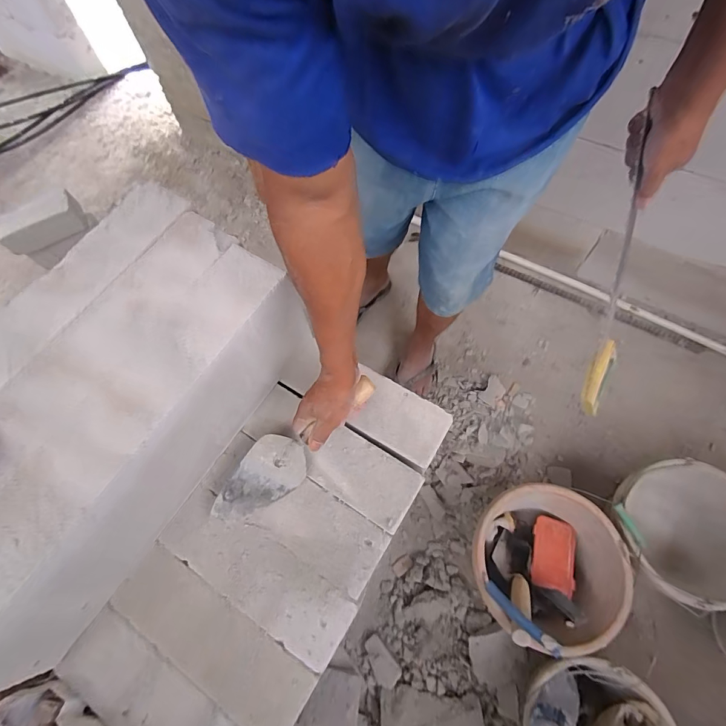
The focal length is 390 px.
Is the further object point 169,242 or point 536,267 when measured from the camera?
point 536,267

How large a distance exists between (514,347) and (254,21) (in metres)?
1.055

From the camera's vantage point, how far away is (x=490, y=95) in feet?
1.338

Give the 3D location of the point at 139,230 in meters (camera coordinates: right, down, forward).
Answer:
(-0.327, -0.194, 0.577)

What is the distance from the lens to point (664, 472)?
31.55 inches

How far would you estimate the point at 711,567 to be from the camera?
31.24 inches

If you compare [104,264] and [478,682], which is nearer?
[104,264]

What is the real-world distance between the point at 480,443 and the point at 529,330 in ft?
1.362

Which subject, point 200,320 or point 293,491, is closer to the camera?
point 200,320

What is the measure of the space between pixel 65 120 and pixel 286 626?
2058 mm

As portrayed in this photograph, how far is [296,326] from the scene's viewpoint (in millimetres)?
641

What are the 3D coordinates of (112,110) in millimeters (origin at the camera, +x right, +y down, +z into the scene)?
(-1041, -1049, 1635)

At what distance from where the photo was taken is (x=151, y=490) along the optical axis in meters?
0.516

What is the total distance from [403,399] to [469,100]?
1.387 ft

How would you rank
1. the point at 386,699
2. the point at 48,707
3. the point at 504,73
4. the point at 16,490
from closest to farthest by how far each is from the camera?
the point at 504,73 < the point at 16,490 < the point at 48,707 < the point at 386,699

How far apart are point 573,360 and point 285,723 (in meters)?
1.039

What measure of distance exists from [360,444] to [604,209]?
85.5 cm

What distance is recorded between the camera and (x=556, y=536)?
825 mm

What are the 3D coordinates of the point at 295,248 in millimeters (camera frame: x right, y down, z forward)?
(-66, -112, 386)

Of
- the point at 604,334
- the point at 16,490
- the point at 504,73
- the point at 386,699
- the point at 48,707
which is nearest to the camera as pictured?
the point at 504,73

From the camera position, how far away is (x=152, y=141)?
1.553m

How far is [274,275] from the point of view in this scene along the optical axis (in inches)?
20.86

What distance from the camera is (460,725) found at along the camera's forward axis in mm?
747
